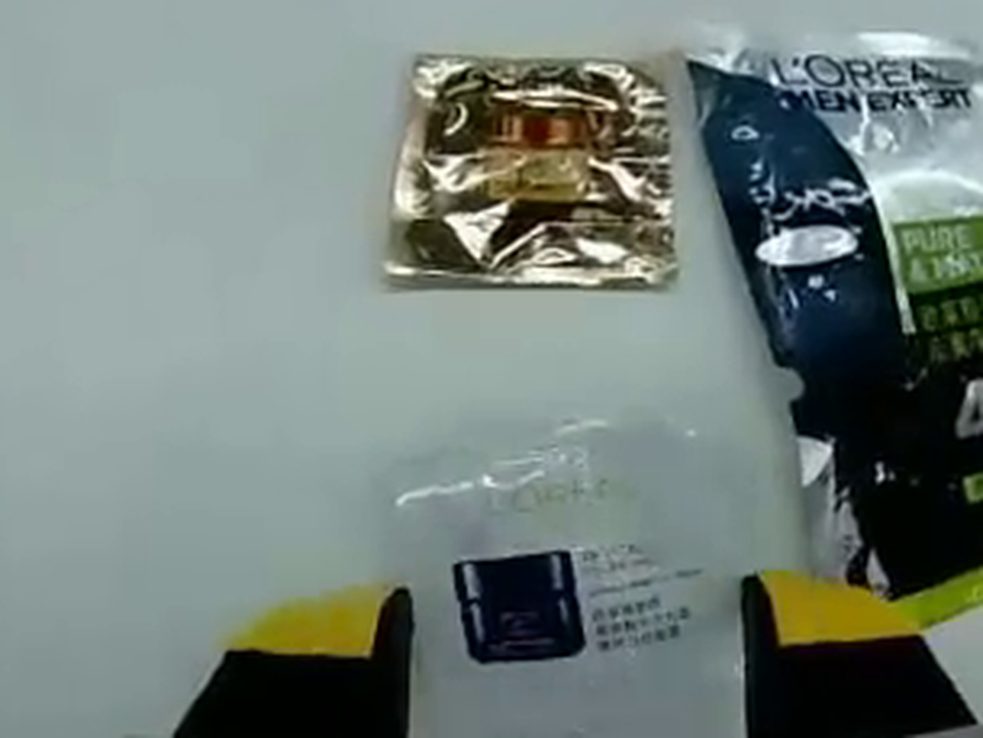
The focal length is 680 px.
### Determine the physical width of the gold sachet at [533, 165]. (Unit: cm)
6.5 cm.

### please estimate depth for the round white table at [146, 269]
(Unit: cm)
14.0 cm.

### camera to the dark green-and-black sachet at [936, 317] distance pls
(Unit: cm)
14.6 cm.

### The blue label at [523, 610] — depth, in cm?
12.1 cm.

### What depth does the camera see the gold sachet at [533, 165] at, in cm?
15.6 cm.

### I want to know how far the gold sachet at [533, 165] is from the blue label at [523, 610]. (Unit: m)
0.097 m.

